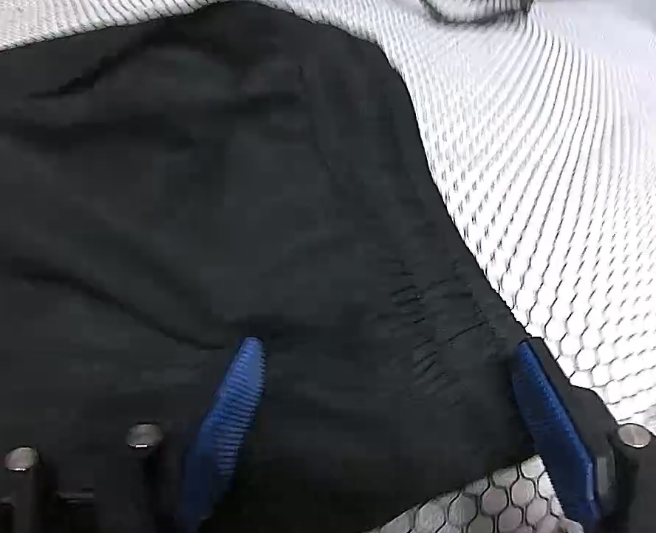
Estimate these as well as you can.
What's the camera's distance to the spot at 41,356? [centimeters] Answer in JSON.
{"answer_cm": 13}
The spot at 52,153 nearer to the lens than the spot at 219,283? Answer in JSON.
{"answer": false}
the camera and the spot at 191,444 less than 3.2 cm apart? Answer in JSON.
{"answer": false}
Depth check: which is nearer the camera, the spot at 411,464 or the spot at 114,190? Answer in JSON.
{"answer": "spot at 411,464"}
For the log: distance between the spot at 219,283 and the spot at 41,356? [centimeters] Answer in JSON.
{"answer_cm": 7}
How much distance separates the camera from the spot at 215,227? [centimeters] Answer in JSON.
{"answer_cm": 17}
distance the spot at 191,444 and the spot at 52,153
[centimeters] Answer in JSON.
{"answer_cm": 17}
